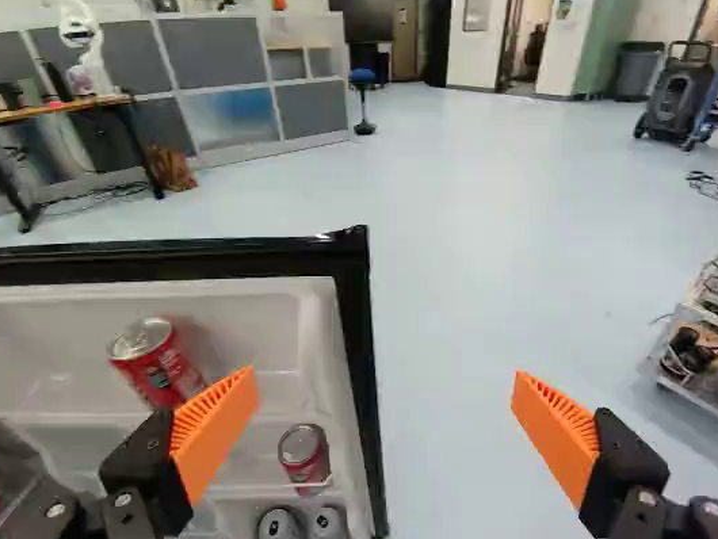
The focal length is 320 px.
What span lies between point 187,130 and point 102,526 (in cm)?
379.1

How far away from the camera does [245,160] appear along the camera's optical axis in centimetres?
368.7

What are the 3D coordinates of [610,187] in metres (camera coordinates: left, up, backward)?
(-2.059, 0.673, -2.517)

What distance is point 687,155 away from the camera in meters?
3.152

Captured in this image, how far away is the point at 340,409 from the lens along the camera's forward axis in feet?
1.216

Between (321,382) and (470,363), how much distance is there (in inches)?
37.66

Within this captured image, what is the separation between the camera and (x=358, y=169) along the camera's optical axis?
10.565 ft

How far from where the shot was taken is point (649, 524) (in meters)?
0.078

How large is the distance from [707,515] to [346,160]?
363.7 centimetres

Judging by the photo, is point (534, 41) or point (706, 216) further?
point (534, 41)

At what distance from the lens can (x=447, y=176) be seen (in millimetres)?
2918

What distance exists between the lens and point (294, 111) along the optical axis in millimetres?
3778

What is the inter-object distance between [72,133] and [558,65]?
6960 millimetres

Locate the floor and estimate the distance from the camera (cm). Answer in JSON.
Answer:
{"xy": [451, 373], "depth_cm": 111.4}

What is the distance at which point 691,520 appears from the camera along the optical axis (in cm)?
8.0

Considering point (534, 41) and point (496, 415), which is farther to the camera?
point (534, 41)

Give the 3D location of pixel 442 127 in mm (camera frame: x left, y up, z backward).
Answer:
(-1174, 1938, -4591)

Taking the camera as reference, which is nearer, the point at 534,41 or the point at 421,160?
the point at 421,160
